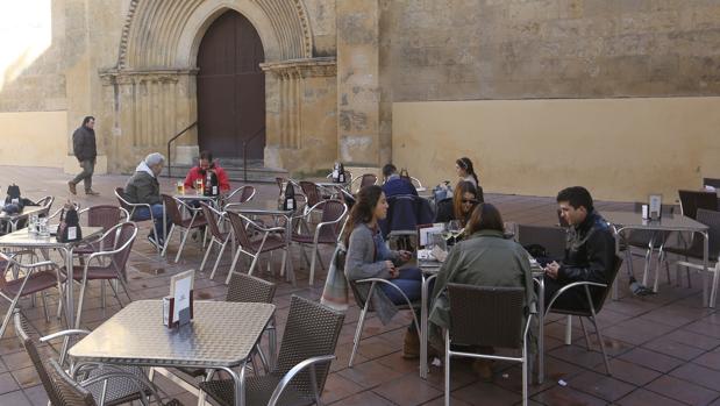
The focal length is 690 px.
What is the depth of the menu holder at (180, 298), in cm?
299.8
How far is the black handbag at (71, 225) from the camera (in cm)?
504.3
